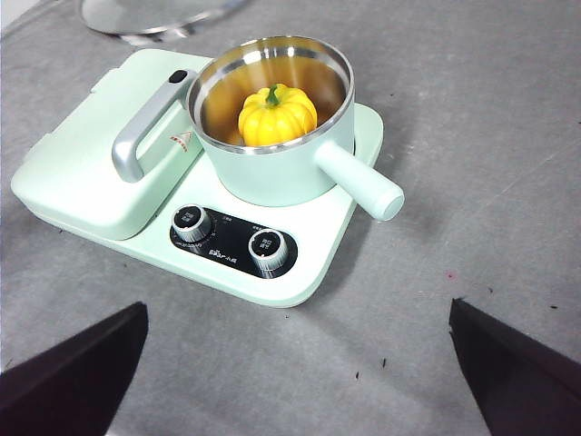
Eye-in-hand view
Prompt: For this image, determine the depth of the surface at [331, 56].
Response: 39.2 cm

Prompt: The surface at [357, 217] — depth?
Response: 45.5 cm

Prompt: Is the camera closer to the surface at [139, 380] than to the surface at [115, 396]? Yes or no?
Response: no

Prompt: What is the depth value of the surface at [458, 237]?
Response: 42.3 cm

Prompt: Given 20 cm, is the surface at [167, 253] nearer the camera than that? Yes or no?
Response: no

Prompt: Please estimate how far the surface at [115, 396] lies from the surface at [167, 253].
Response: 29.8 cm

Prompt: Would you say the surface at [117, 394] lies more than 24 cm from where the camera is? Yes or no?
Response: no

